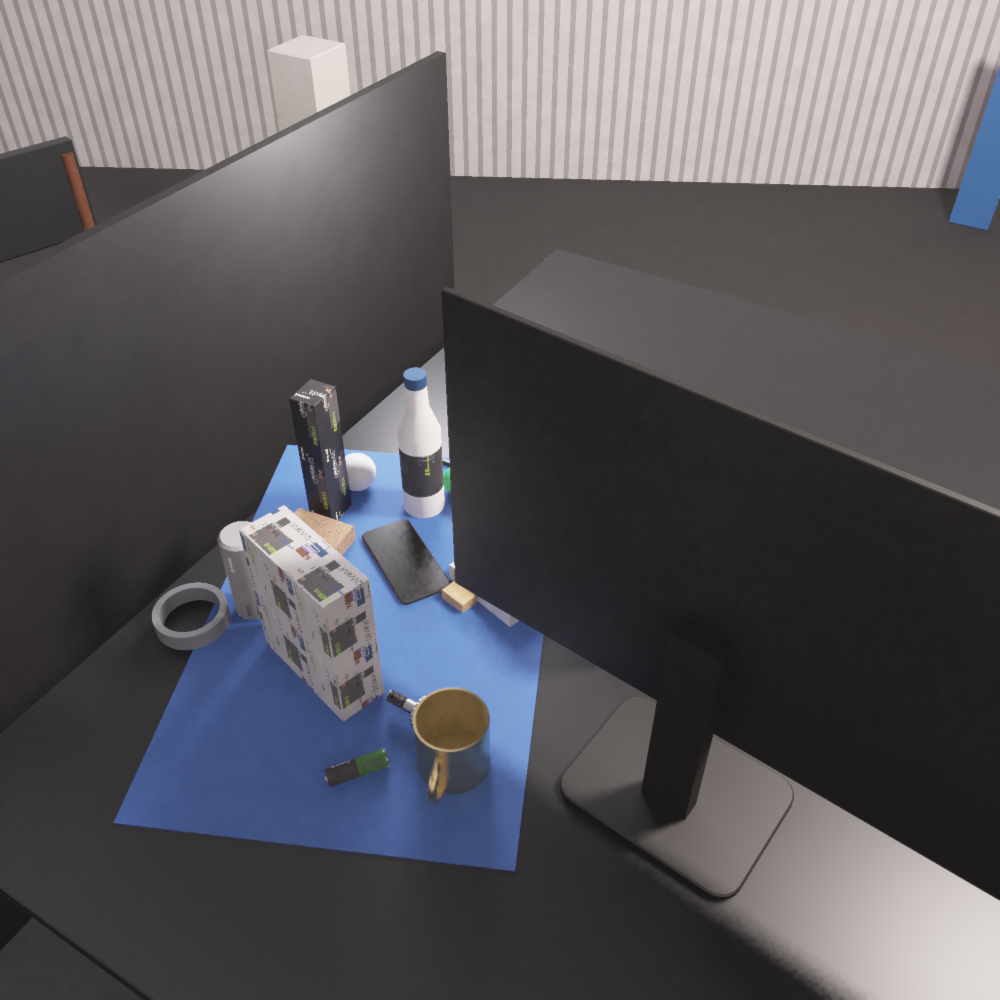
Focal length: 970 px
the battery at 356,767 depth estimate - 1083 mm
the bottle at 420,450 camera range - 1330 mm
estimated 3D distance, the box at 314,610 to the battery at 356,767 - 189 mm
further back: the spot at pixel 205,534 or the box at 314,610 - The spot at pixel 205,534
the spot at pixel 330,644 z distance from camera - 1058 mm
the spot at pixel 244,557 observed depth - 1189 mm
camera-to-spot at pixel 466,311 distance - 869 mm
